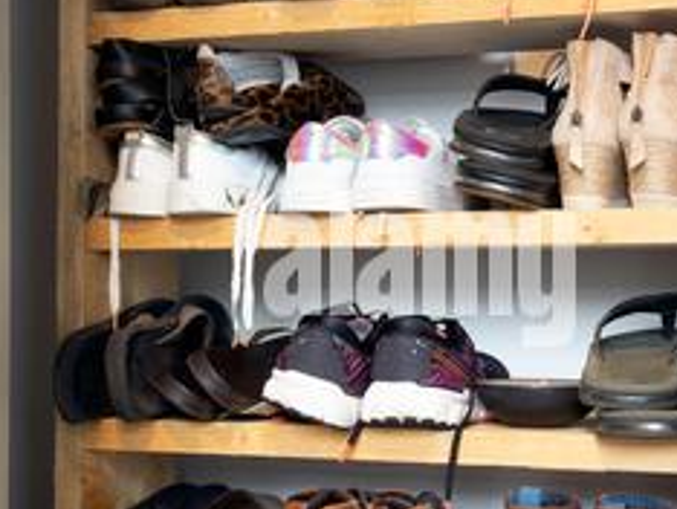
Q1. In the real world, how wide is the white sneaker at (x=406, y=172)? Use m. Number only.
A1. 0.08

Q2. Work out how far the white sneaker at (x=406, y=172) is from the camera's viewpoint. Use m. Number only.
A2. 1.38

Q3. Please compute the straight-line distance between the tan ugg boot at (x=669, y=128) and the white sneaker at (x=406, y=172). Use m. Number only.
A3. 0.21

